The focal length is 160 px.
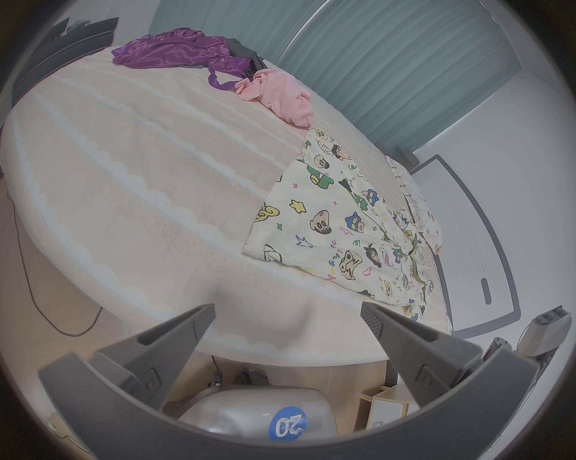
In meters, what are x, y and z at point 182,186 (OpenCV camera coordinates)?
(-0.100, -0.042, 0.129)

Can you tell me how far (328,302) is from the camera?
0.167 m

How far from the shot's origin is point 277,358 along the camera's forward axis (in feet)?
0.390

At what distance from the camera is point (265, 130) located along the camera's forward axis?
25.7 centimetres

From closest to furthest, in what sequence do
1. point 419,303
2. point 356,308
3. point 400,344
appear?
point 400,344 < point 356,308 < point 419,303

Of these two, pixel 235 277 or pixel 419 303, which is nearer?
pixel 235 277

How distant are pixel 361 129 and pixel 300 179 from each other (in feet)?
5.458

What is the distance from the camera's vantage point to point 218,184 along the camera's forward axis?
153mm

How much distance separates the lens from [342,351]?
157mm

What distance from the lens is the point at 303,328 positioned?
14.0 centimetres

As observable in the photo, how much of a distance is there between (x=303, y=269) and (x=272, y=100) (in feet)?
1.231

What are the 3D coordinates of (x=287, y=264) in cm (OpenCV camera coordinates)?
(0.1, 3.5, 15.6)

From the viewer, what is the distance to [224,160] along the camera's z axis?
6.79 inches

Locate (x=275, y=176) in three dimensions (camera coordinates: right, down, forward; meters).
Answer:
(-0.016, -0.074, 0.210)

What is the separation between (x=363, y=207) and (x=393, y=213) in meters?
0.198

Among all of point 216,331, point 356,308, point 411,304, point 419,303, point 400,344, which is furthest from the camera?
point 419,303

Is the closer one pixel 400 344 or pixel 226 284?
pixel 400 344

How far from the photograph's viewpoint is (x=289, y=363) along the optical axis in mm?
122

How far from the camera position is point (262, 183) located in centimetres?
19.1

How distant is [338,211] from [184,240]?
8.79 inches

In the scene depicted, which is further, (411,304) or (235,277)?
(411,304)

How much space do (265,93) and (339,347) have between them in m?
0.491

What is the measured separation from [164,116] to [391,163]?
1.333 m
